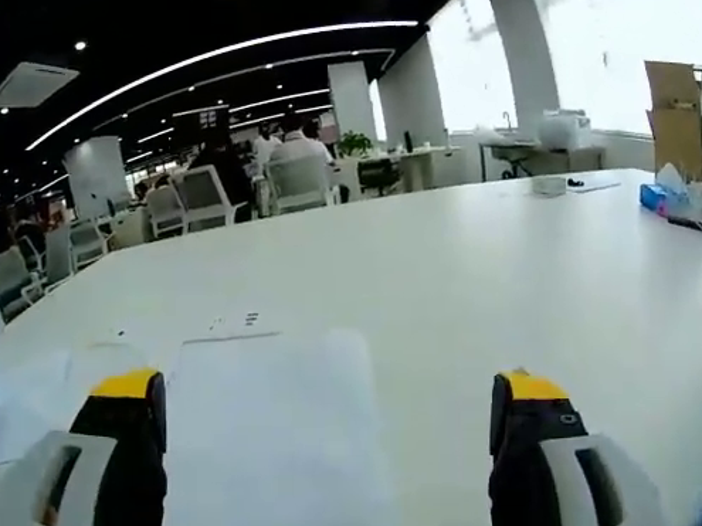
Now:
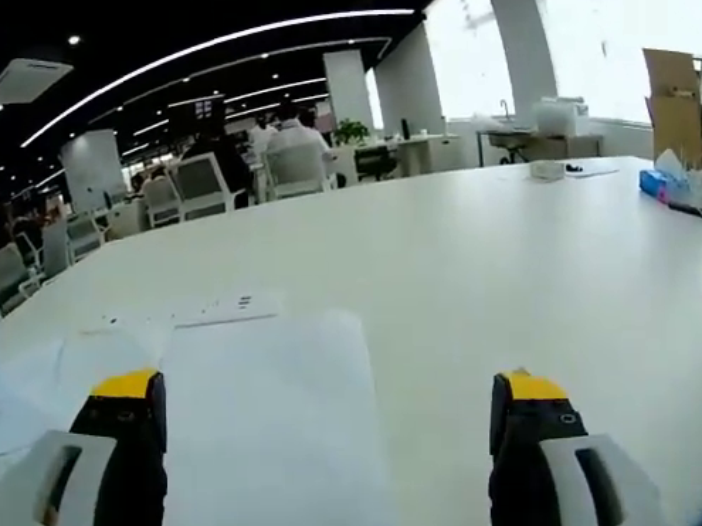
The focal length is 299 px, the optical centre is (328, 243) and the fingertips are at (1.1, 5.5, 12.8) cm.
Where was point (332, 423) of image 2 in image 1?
[335, 436]
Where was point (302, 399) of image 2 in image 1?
[306, 413]
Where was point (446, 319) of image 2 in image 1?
[447, 335]
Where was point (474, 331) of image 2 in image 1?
[475, 346]
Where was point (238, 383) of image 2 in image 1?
[244, 398]
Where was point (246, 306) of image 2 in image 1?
[252, 323]
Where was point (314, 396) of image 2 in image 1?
[317, 411]
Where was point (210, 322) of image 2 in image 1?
[217, 338]
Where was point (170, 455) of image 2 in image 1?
[170, 459]
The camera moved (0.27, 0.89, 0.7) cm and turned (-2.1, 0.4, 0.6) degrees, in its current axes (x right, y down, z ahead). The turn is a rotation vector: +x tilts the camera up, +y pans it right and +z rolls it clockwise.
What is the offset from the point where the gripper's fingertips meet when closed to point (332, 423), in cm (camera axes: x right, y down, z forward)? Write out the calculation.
In image 1: (335, 436)
Lens distortion: too large to triangulate
Depth by eye ≈ 15.7 cm
Right of the camera ≈ 0.3 cm
Down from the camera ≈ 10.9 cm
Offset = (right, down, depth) - fingertips = (0.3, 10.9, 15.7) - (1.1, 5.5, 12.8) = (-0.8, 5.4, 2.9) cm
Between the fingers? no
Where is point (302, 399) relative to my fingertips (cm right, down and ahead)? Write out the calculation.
In image 1: (306, 413)
Lens distortion: too large to triangulate
Depth by eye ≈ 18.0 cm
Right of the camera ≈ -1.7 cm
Down from the camera ≈ 10.4 cm
Offset = (right, down, depth) - fingertips = (-1.7, 10.4, 18.0) - (1.1, 5.5, 12.8) = (-2.8, 4.9, 5.2) cm
Between the fingers? no
